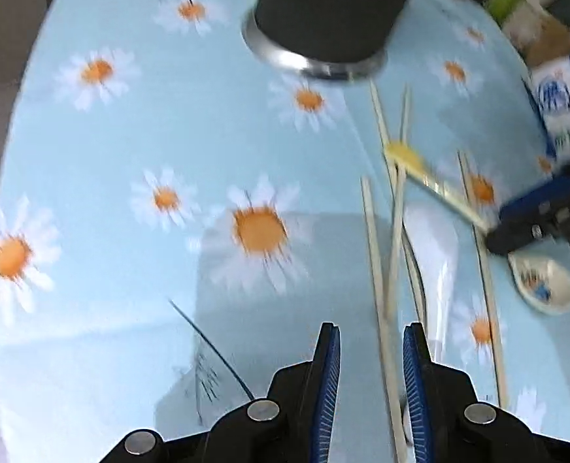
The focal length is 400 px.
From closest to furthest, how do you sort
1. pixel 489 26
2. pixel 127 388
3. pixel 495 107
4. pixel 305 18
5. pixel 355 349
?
pixel 127 388
pixel 355 349
pixel 305 18
pixel 495 107
pixel 489 26

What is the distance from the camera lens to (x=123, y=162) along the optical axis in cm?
21.2

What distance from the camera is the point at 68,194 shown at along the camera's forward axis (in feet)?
0.646

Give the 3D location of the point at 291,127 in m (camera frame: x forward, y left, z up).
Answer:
(0.246, -0.002, 0.065)

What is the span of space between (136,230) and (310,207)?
0.308ft

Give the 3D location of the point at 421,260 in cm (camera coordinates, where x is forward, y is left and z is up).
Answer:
(19.9, -7.0, -1.5)

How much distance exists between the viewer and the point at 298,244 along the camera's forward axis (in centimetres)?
20.9

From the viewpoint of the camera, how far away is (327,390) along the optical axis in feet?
0.310

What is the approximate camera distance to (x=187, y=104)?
9.43 inches

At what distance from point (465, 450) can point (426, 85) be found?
0.293 m

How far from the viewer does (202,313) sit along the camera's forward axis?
0.183 meters

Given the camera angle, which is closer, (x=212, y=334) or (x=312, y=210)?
(x=212, y=334)

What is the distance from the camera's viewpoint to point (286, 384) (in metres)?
0.095

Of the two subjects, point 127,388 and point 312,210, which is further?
point 312,210

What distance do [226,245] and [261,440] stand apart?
0.439 feet

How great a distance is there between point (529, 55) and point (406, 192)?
27.6cm

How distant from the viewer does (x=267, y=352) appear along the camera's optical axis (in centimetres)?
17.9

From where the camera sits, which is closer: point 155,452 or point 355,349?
point 155,452

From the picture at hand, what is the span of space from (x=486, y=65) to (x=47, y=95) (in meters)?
0.380

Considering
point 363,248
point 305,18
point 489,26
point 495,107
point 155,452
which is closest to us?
point 155,452

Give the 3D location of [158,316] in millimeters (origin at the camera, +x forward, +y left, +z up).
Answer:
(178, 60, -38)

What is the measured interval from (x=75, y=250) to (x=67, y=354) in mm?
51

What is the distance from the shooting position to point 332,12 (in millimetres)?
230
